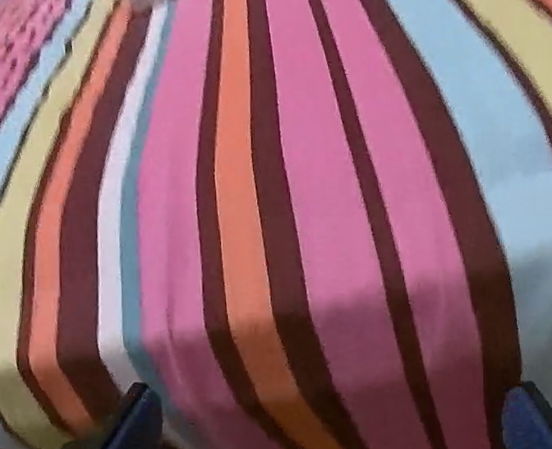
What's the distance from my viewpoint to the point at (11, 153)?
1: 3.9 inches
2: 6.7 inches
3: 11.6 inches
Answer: 3
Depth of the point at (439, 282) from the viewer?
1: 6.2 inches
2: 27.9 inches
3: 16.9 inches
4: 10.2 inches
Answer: 1
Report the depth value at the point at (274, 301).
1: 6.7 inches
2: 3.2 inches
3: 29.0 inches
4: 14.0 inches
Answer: 1
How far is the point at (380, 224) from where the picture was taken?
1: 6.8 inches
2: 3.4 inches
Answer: 1
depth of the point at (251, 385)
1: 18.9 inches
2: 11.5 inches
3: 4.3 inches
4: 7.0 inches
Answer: 4
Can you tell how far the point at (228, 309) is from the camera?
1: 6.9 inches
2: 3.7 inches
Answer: 1
